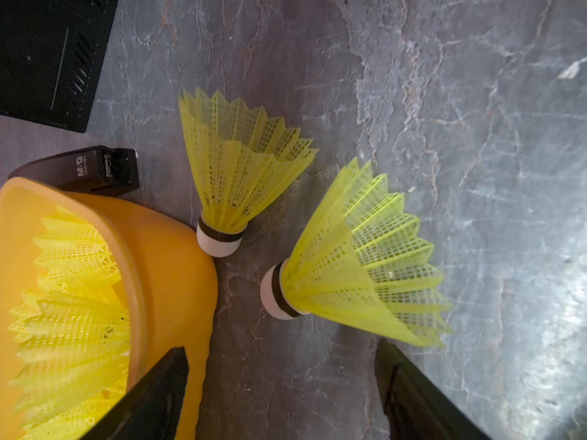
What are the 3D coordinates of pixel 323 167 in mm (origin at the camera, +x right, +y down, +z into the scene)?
(15, -26, 132)

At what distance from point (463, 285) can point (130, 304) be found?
5.45 inches

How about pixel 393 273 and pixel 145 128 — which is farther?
pixel 145 128

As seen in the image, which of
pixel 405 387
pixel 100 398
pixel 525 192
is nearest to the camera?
pixel 405 387

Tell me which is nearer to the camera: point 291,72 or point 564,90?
point 564,90

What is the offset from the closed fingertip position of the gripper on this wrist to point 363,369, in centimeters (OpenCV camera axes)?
(3.9, 2.1, 3.2)

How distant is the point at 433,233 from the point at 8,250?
26.4 cm

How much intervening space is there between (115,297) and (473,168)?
0.223 m

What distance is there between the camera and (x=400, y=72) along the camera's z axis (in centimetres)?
11.5

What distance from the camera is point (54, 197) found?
119mm

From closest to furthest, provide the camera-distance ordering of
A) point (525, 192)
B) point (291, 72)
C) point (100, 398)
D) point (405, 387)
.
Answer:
point (405, 387) → point (525, 192) → point (291, 72) → point (100, 398)

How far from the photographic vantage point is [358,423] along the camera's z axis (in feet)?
0.425

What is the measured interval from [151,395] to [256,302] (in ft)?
0.278

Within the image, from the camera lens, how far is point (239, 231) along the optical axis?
135mm

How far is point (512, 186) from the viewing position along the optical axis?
0.102 m

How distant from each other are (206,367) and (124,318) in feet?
0.228

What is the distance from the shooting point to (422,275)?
0.114 meters

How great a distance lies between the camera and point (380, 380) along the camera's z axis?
0.311ft

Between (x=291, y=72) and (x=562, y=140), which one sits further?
(x=291, y=72)

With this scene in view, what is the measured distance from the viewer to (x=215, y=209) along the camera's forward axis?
12.5 cm

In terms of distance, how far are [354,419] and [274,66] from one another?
7.27 inches

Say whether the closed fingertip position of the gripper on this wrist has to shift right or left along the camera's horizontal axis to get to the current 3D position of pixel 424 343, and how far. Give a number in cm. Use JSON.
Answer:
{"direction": "right", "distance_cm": 6.2}

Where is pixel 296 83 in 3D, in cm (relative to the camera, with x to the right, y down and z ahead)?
(0.1, -7.0, 13.6)

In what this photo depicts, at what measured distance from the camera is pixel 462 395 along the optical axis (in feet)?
0.364

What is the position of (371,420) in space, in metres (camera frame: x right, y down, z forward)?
(0.039, 0.095, 0.127)

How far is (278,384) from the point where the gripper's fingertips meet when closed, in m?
0.067

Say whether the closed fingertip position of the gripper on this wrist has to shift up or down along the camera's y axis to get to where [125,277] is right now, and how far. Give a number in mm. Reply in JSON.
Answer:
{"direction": "up", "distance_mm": 28}
